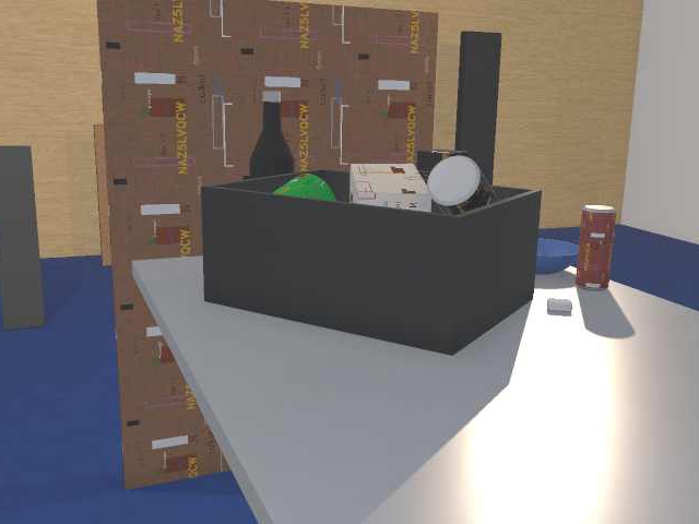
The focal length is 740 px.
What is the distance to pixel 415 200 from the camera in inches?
40.02

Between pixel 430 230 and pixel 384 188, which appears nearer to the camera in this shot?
pixel 430 230

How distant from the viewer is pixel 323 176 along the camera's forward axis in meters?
1.30

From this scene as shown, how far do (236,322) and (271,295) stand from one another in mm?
61

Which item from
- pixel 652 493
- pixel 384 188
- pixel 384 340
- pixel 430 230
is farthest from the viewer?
pixel 384 188

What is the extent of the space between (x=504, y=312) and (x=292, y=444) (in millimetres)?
462

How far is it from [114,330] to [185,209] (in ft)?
4.44

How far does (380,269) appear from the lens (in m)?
0.93

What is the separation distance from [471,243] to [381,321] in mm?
151

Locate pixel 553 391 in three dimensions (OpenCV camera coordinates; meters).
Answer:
(0.220, 0.140, 0.796)

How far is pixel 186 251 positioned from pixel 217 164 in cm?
20.6

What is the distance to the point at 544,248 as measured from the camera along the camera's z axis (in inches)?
54.31

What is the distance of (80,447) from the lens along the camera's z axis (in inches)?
76.40

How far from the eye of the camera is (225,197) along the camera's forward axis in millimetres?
1043

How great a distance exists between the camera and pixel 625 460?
650mm

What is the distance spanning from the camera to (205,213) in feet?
3.51

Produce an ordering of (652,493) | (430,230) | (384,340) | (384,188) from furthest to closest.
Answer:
(384,188) > (384,340) > (430,230) > (652,493)

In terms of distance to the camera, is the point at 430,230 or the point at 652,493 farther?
the point at 430,230

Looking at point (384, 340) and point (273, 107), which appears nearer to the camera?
point (384, 340)

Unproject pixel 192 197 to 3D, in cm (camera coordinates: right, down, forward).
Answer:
(-34.3, -14.3, 164.8)

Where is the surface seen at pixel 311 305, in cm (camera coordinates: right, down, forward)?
(-5.0, 5.8, 99.8)

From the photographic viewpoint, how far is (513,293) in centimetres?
106.1

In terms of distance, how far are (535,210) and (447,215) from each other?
27.8cm
